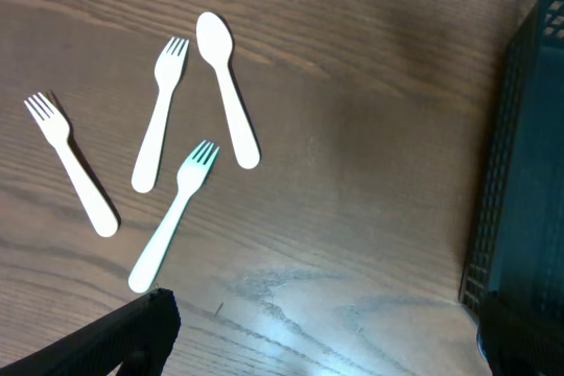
Question: Packing a shelf left to right in the order shown in the photo, does the white fork located at 48,118 go in after or before the spoon located at 213,37?
Answer: before

Question: Sweeping your gaze down the frame from its upper edge, which would you notice first, the white fork located at 48,118 or the spoon located at 213,37?
Answer: the spoon

Question: Using only one horizontal arrow key, which one, left or right, walks a crosshair from the white fork located at 48,118 onto the spoon located at 213,37?
Answer: right

Question: Suppose you stand behind the camera facing the same way. Which shoulder, left or right, is the black basket located at 562,252 farther from?
Answer: left

